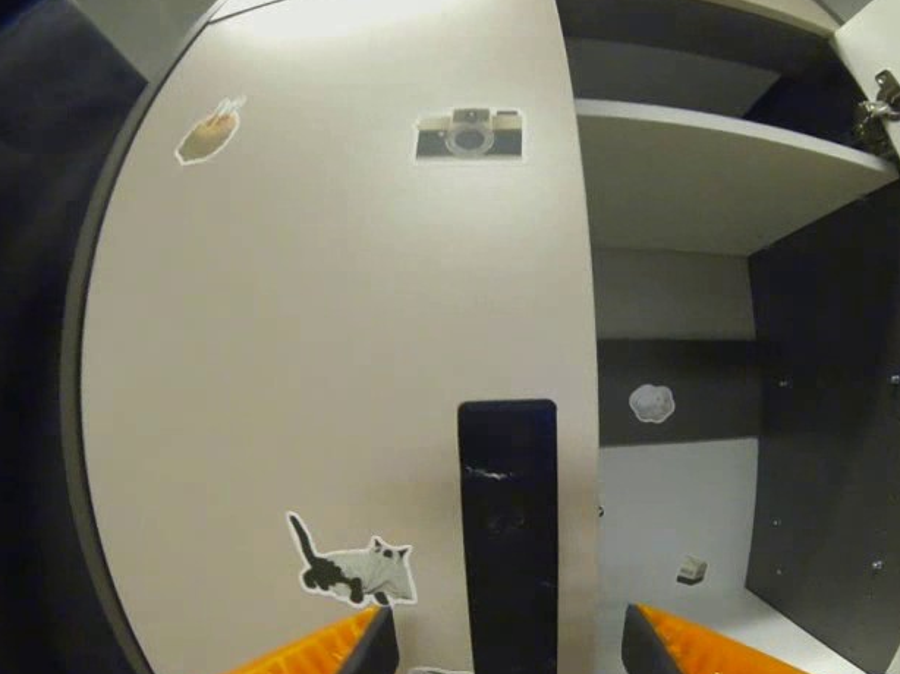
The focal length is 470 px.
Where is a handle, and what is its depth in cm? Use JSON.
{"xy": [509, 561], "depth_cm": 13.1}
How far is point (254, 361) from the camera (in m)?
0.16
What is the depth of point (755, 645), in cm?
35.0
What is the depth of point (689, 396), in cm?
50.8
